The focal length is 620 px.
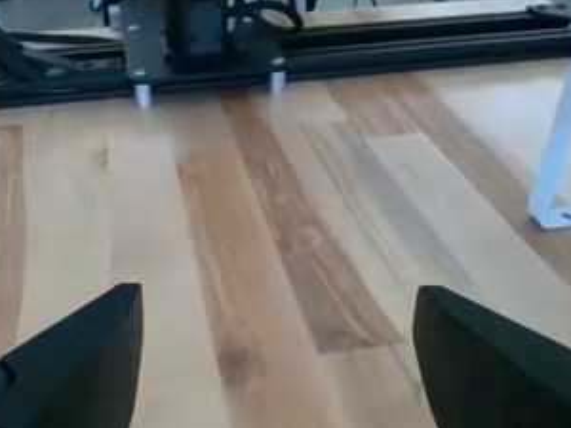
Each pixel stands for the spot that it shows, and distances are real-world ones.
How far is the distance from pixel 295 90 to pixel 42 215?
0.759ft

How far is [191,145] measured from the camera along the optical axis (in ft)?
1.361

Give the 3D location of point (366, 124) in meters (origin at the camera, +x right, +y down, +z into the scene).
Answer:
(0.056, -0.064, 0.449)

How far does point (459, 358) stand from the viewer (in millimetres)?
93

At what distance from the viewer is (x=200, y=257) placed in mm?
319

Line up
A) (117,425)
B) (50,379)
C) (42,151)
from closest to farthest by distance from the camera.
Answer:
1. (50,379)
2. (117,425)
3. (42,151)

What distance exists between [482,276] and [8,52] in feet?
1.169

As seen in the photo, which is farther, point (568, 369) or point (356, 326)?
point (356, 326)

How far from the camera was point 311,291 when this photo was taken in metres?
0.300

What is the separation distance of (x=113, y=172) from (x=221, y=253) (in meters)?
0.109

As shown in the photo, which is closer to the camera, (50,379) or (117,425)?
(50,379)

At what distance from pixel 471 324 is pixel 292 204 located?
0.895 feet

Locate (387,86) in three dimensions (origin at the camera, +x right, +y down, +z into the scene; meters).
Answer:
(0.079, -0.102, 0.504)

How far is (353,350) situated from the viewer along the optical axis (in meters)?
0.271

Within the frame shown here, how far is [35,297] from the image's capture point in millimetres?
288

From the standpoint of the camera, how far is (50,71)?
0.459m

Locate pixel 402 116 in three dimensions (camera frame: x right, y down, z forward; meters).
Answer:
(0.083, -0.070, 0.459)

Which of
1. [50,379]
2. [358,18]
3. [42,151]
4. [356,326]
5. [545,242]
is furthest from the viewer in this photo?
[358,18]

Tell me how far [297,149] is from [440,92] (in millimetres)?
146

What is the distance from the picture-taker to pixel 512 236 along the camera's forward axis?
34.4 centimetres

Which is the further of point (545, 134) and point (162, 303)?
point (545, 134)

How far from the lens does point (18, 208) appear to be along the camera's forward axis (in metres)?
0.348
